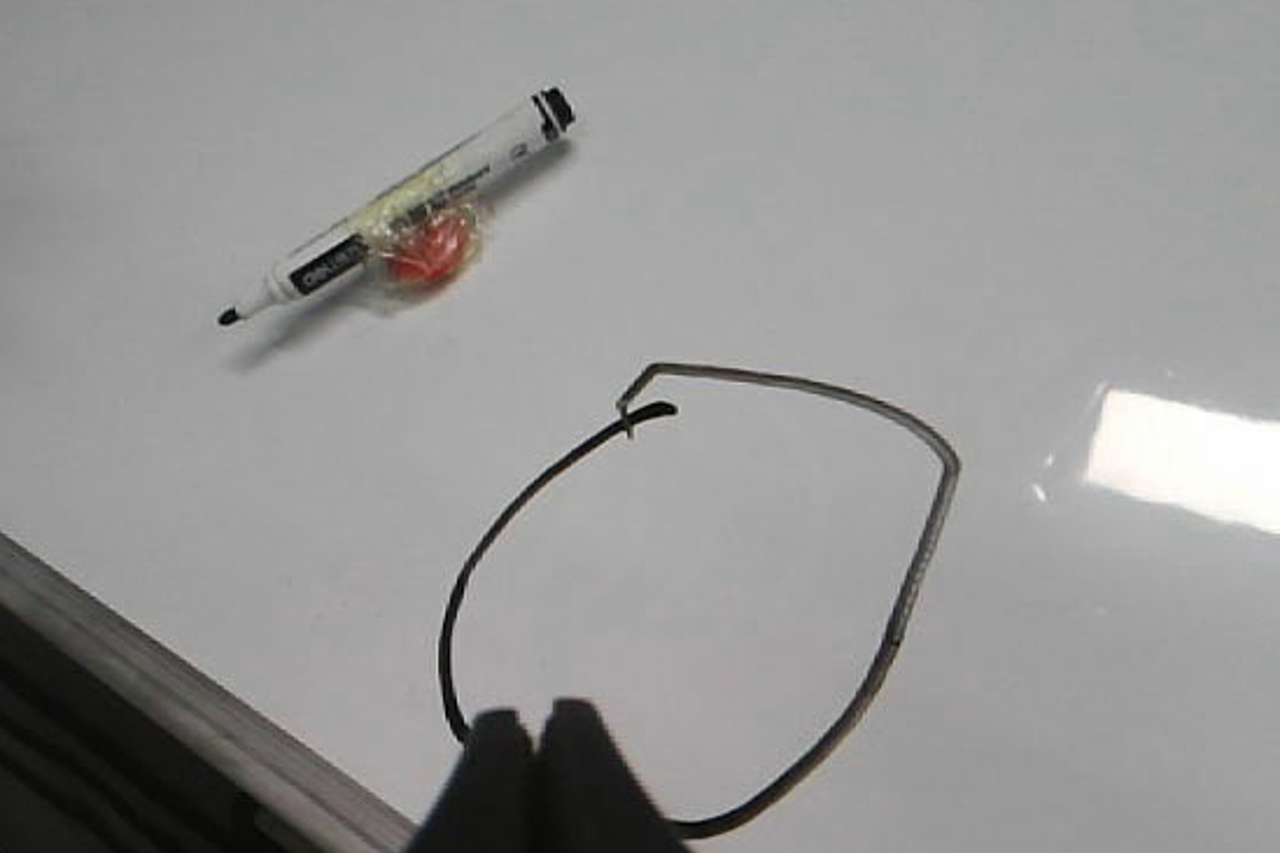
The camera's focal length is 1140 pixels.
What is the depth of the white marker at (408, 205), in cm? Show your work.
Real size ≈ 13.8 cm
Endpoints: (224, 324), (567, 103)
Size in the image = sqrt((567 - 224)^2 + (324 - 103)^2) = 408 px
Distance = focal length * real size / size in the image = 1140 * 13.8 / 408 = 38.6 cm
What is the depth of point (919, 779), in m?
0.270
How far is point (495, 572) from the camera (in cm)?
33.6
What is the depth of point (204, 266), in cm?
43.6
